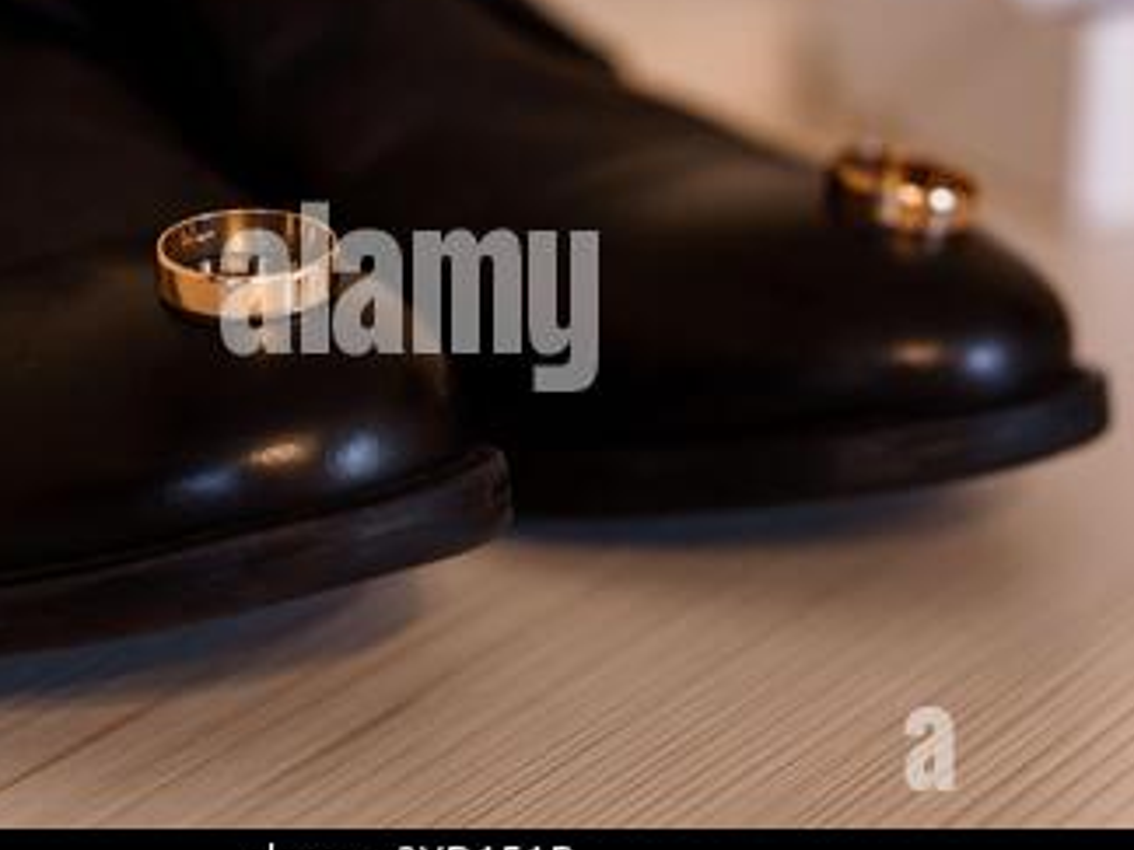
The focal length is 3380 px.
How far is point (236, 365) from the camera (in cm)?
39.8
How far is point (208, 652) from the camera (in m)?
0.43
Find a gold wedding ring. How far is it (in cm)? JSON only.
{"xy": [246, 264], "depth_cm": 40.4}
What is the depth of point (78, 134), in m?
0.45
